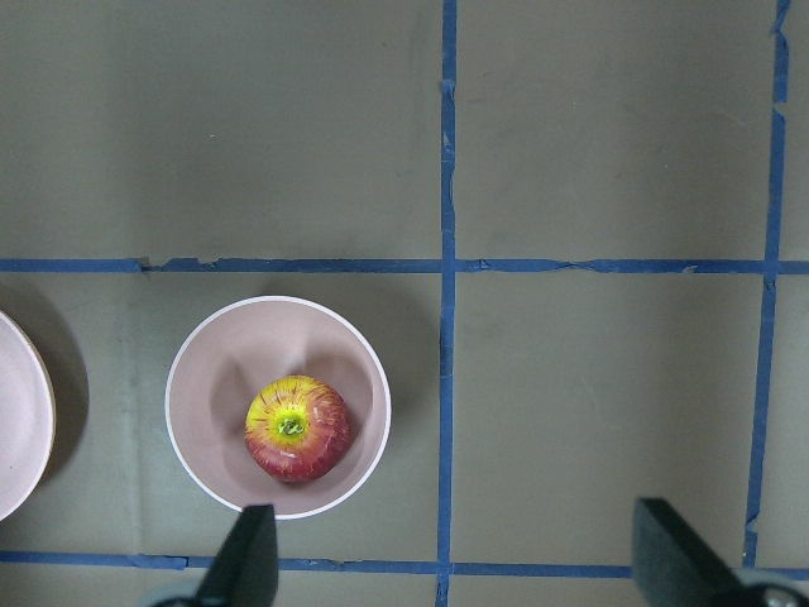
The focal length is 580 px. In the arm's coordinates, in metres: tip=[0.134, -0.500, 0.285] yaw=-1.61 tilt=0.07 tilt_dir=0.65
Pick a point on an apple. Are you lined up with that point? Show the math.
Apple: at (296, 429)
Where the gripper would land: (442, 365)
Error right in the image: about -0.098 m
Error up in the image: about -0.031 m
Image right, in the arm's axes = (cos(yaw), sin(yaw)) = (cos(-1.61), sin(-1.61)) = (-0.039, -0.999)
Image up, in the arm's axes = (-sin(yaw), cos(yaw)) = (0.999, -0.039)
Move = error right * image right + error up * image up = -0.098 * (-0.039, -0.999) + (-0.031) * (0.999, -0.039) = (-0.027, 0.099) m
Target = tip + move = (0.134, -0.500) + (-0.027, 0.099) = (0.107, -0.401) m
Distance to move = sqrt((-0.027)^2 + 0.099^2) = 0.103 m
Lined up (within 0.02 m)? 0.103 >= 0.02, so no
